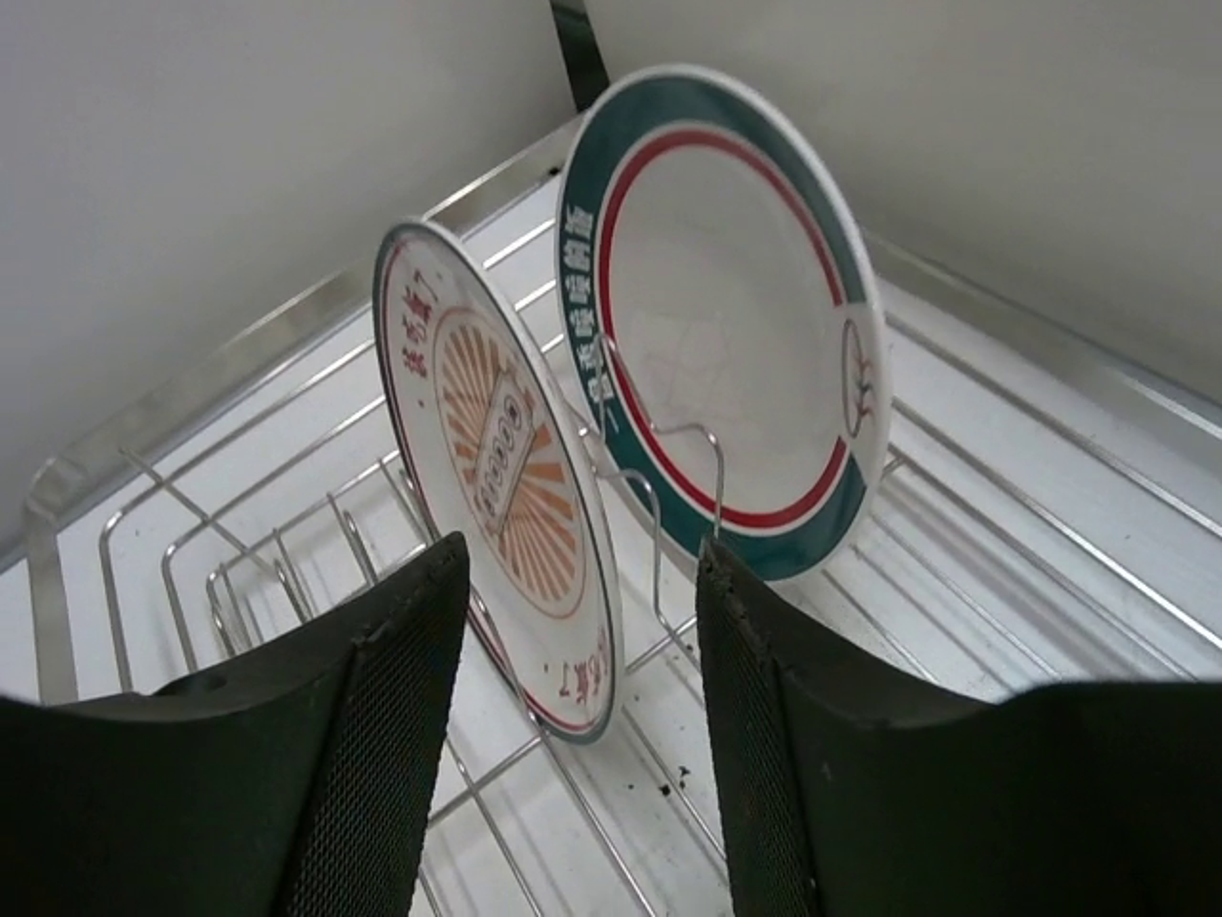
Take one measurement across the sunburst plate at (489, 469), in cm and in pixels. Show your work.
True size ≈ 16.3 cm
Edge pixels: (395, 227), (611, 723)
Size in the image = sqrt((611 - 395)^2 + (723 - 227)^2) = 541 px
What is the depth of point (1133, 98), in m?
0.27
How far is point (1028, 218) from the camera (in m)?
0.34
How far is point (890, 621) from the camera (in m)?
0.28
